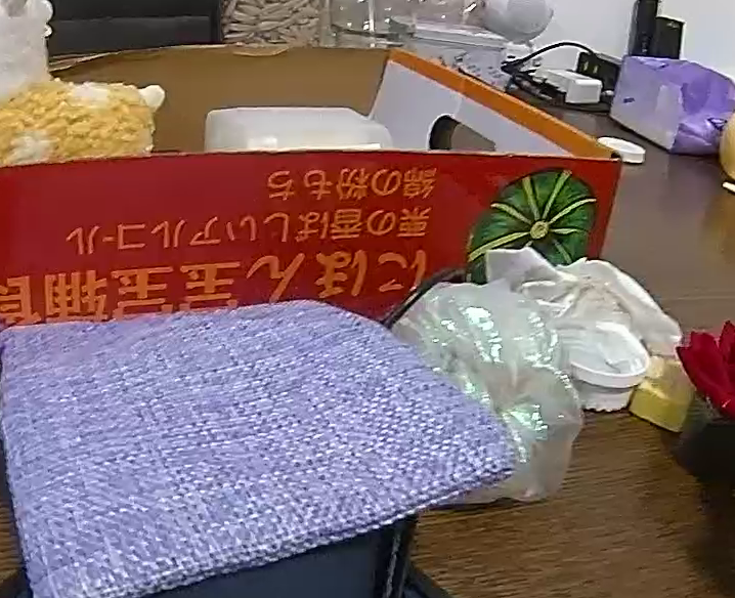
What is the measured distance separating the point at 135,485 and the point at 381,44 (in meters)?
0.631

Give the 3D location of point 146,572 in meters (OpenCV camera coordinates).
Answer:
(-0.035, 0.044, 0.115)

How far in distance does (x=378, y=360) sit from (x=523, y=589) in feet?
0.231

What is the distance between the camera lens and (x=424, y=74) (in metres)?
0.435

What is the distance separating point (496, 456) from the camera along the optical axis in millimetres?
149

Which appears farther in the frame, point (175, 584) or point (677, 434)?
point (677, 434)

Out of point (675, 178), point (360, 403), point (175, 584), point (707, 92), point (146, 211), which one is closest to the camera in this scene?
point (175, 584)

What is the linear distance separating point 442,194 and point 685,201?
0.333 m

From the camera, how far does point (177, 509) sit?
0.129 m

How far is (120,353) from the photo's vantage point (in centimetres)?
18.1

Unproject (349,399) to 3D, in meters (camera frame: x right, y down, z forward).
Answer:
(-0.004, 0.022, 0.165)

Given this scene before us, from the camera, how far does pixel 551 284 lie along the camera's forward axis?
257 millimetres

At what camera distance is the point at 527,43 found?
85.0 cm

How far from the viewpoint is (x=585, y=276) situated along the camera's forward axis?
0.266 metres

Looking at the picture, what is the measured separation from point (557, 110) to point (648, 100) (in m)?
0.102

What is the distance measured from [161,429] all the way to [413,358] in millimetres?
61

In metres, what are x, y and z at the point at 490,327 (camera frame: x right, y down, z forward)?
(0.033, 0.007, 0.200)

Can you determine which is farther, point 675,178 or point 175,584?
point 675,178

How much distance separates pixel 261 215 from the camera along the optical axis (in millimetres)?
243

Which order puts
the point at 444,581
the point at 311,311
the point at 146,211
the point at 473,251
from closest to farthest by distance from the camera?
the point at 444,581
the point at 311,311
the point at 146,211
the point at 473,251

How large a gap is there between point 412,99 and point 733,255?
22.0cm

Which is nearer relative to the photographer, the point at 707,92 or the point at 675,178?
the point at 675,178

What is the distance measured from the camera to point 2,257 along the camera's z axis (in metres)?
0.215
